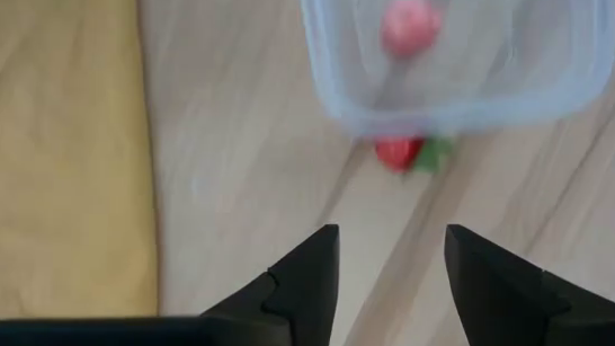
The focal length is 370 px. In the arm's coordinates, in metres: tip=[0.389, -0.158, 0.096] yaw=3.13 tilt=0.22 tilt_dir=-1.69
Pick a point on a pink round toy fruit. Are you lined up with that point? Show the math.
Pink round toy fruit: at (412, 18)
Where the gripper would land: (376, 192)
Offset right in the image: about 0.019 m
Offset up in the image: about 0.094 m
Image right, in the arm's axes = (cos(yaw), sin(yaw)) = (cos(3.13), sin(3.13)) = (-1.000, 0.012)
Image up, in the arm's axes = (-sin(yaw), cos(yaw)) = (-0.012, -1.000)
Move = offset right * image right + offset up * image up = 0.019 * (-1.000, 0.012) + 0.094 * (-0.012, -1.000) = (-0.020, -0.094) m
Goal = tip + move = (0.389, -0.158) + (-0.020, -0.094) = (0.369, -0.252) m
Length of the move = sqrt((-0.020)^2 + (-0.094)^2) = 0.096 m
Lined up (within 0.02 m)? 0.096 >= 0.02, so no
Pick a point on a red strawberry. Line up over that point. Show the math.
Red strawberry: at (398, 149)
Where the gripper would land: (376, 192)
Offset right in the image: about 0.011 m
Offset up in the image: about 0.025 m
Image right, in the arm's axes = (cos(yaw), sin(yaw)) = (cos(3.13), sin(3.13)) = (-1.000, 0.012)
Image up, in the arm's axes = (-sin(yaw), cos(yaw)) = (-0.012, -1.000)
Move = offset right * image right + offset up * image up = 0.011 * (-1.000, 0.012) + 0.025 * (-0.012, -1.000) = (-0.011, -0.025) m
Goal = tip + move = (0.389, -0.158) + (-0.011, -0.025) = (0.378, -0.183) m
Length of the move = sqrt((-0.011)^2 + (-0.025)^2) = 0.027 m
Already lined up (within 0.02 m)? 0.027 >= 0.02, so no
